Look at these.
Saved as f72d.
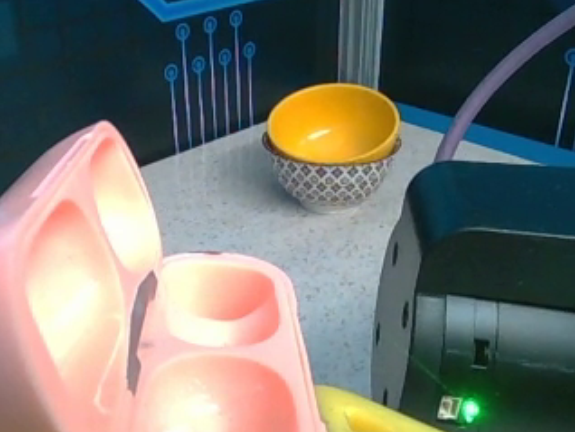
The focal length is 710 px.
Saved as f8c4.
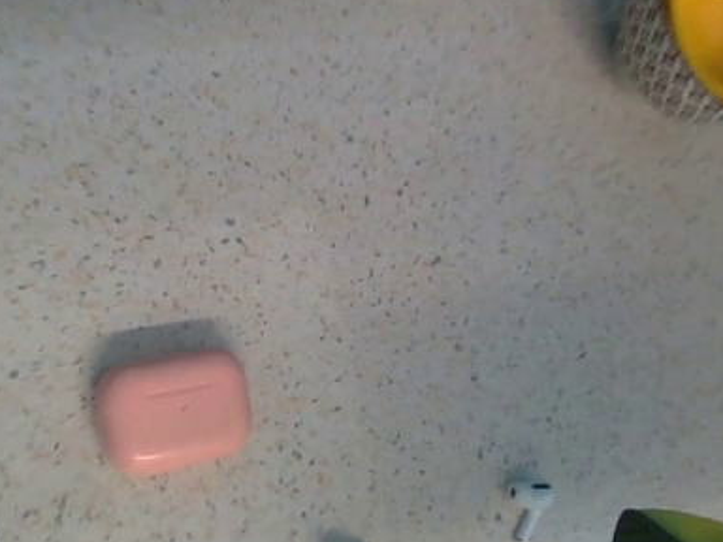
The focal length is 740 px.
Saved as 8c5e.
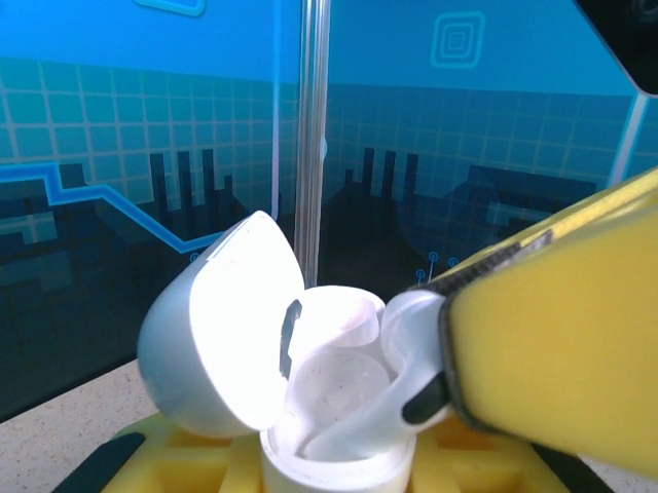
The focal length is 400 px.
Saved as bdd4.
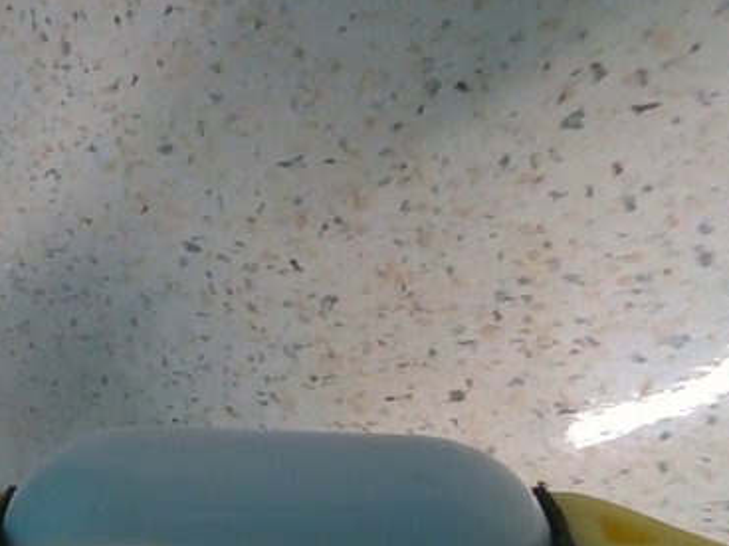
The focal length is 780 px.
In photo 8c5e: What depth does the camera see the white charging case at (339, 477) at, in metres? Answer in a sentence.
The white charging case at (339, 477) appears at a camera distance of 0.062m.
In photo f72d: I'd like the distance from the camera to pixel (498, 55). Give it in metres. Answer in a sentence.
The distance from the camera to pixel (498, 55) is 0.792m.
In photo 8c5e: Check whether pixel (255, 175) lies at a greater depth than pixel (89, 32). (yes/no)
Yes
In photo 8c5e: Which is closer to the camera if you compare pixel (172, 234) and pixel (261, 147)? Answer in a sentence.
Weighing pixel (172, 234) against pixel (261, 147) for camera distance, the nearer is pixel (172, 234).
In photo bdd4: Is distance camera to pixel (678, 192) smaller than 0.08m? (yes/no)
No
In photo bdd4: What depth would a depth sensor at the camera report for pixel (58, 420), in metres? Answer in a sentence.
In camera coordinates, pixel (58, 420) has a depth of 0.256m.
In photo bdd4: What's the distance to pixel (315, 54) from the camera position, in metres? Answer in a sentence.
The depth at pixel (315, 54) is 0.157m.
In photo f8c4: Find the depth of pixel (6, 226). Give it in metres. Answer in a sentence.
Seen from the camera, pixel (6, 226) lies at a depth of 0.274m.
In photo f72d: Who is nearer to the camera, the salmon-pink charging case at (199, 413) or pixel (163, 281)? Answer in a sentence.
Of the two, the salmon-pink charging case at (199, 413) and pixel (163, 281), the one nearest the camera is the salmon-pink charging case at (199, 413).
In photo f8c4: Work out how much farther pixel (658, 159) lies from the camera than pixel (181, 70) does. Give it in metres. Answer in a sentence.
The depth gap between pixel (181, 70) and the farther pixel (658, 159) is 0.146m.
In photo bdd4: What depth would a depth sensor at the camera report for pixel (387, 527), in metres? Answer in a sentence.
Seen from the camera, pixel (387, 527) lies at a depth of 0.071m.
